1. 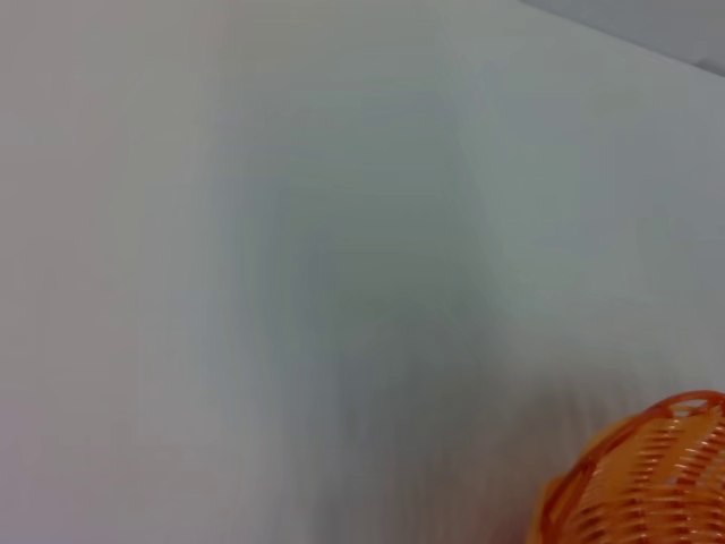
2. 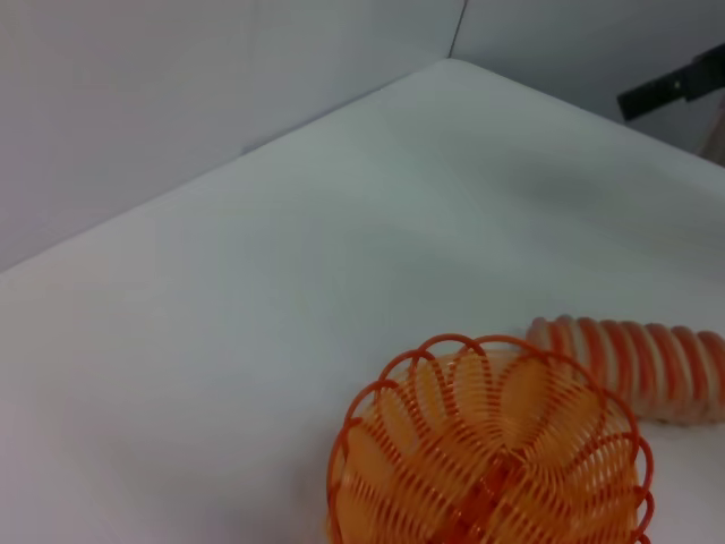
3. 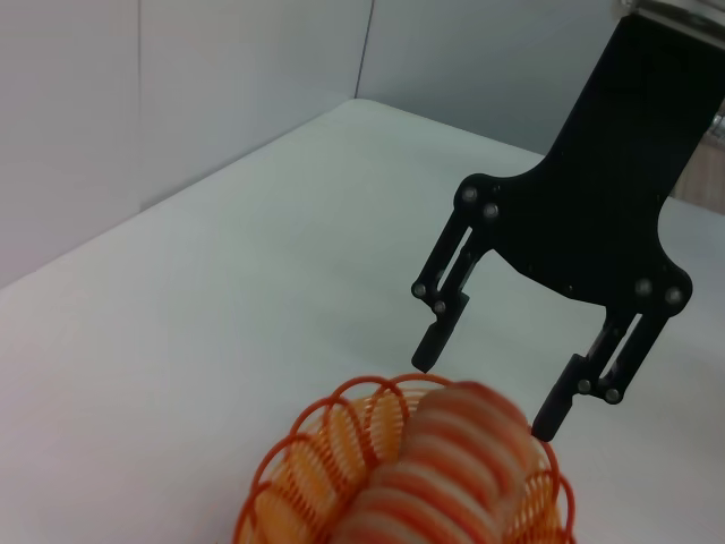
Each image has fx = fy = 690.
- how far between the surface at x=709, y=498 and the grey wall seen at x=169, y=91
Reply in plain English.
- The distance is about 43.7 cm.
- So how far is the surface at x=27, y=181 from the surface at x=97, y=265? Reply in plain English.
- approx 7.1 cm
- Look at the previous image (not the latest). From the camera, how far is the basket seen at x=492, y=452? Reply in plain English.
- It's roughly 33.7 cm from the lens.
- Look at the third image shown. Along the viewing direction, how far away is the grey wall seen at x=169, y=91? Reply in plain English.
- Somewhere near 50.8 cm.
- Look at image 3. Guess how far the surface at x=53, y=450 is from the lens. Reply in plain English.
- 33.5 cm or so.
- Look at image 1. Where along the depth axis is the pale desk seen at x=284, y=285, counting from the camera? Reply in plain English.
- About 22.0 cm.
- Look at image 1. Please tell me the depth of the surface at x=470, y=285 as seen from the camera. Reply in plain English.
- I'd estimate 26.4 cm.
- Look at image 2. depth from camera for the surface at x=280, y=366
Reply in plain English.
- About 38.2 cm from the camera.
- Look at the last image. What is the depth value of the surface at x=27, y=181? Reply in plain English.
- Its depth is about 41.8 cm.
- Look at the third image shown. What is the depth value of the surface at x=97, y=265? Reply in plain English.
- The camera is 46.2 cm from the surface at x=97, y=265.
